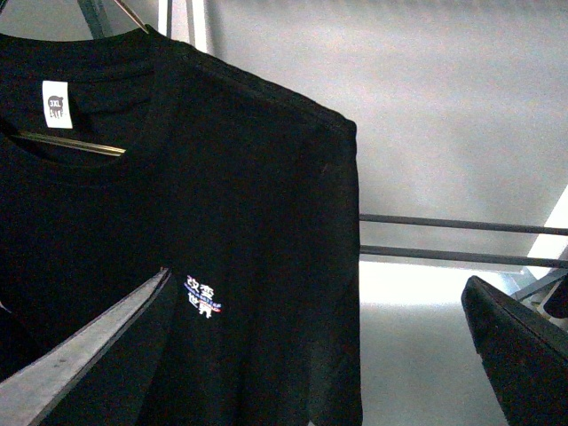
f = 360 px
Query: Where in the image do you see a white neck label, and how far from the camera (in centimeters)? Don't guess: give n/a if it isn't shown.
Result: (x=58, y=106), 24.7 centimetres
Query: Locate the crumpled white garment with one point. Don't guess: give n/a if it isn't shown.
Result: n/a
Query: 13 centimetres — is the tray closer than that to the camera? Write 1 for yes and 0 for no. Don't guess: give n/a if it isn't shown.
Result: n/a
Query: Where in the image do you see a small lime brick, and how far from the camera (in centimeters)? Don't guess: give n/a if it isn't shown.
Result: n/a
Query: Estimate the true distance between point (x=240, y=356) and point (x=336, y=388). Answer in centimeters.
Result: 9.3
